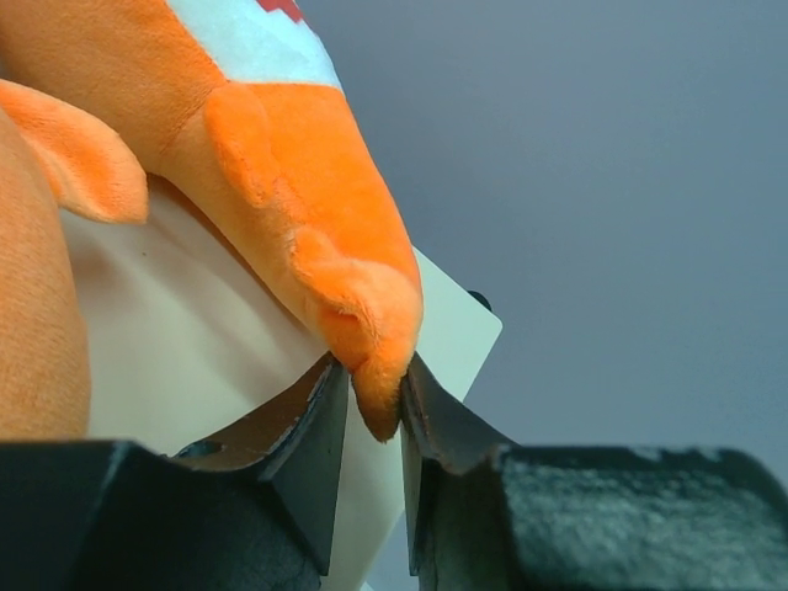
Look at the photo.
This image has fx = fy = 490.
How far ahead along the tool axis is the back shark at (283, 149) from the TCP, in m? No need to be exact. Leave out the unit.
0.04
Is the back shark at (283, 149) located on the left relative to the gripper in this image? Write 1 for yes and 0 for no.
1
how much left or right till im lined up with the cream board at (185, 358)
In m, please. No need to be exact. Leave out the unit. Use signs: + is right.
-0.06
